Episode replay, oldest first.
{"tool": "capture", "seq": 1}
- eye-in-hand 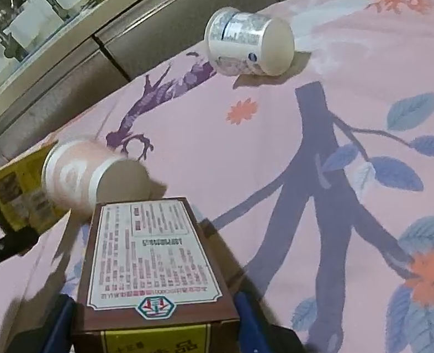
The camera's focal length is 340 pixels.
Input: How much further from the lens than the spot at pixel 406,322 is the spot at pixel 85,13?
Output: 51.1 cm
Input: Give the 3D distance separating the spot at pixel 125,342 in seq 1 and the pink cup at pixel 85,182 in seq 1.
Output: 14.5 cm
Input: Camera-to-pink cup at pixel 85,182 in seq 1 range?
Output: 21.7 cm
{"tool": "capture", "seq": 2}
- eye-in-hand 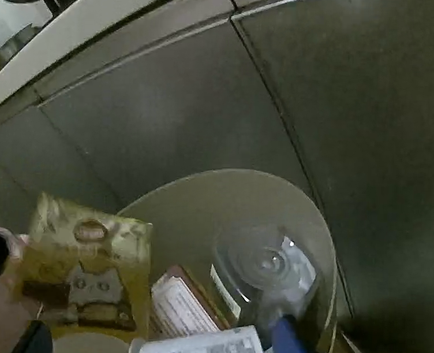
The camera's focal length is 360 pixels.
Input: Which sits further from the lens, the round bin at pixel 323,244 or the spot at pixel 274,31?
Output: the spot at pixel 274,31
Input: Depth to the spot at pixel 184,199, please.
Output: 24.8 cm
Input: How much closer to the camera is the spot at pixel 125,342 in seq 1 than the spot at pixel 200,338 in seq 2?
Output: 4.3 cm
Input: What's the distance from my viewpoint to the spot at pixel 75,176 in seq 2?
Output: 61.7 cm
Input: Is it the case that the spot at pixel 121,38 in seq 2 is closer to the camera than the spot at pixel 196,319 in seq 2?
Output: no
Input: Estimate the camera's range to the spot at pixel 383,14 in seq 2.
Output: 21.6 cm
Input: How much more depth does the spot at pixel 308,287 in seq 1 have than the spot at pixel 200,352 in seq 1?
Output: 5.6 cm
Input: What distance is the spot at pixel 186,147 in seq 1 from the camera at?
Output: 29.5 cm
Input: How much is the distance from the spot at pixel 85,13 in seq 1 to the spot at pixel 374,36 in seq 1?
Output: 60.4 cm
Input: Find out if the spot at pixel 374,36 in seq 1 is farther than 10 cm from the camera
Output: yes
